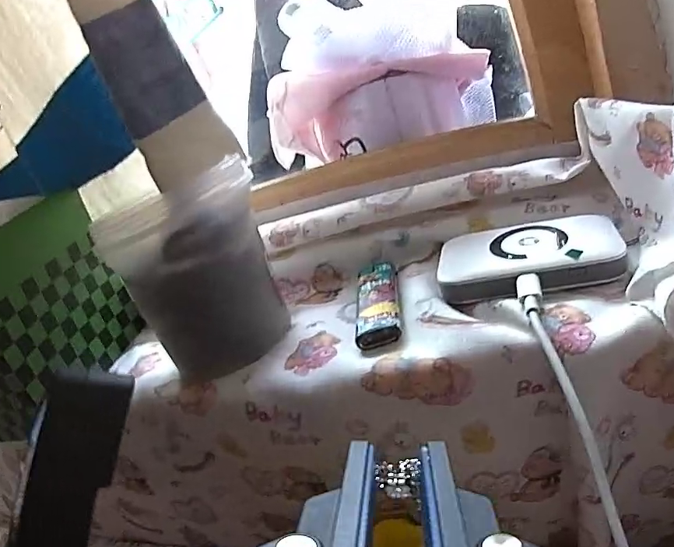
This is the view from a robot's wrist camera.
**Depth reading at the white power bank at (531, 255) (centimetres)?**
21.8 centimeters

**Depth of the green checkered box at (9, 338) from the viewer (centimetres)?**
24.2 centimeters

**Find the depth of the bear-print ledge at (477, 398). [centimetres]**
19.7 centimeters

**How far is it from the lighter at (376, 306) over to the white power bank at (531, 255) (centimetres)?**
8.2 centimeters

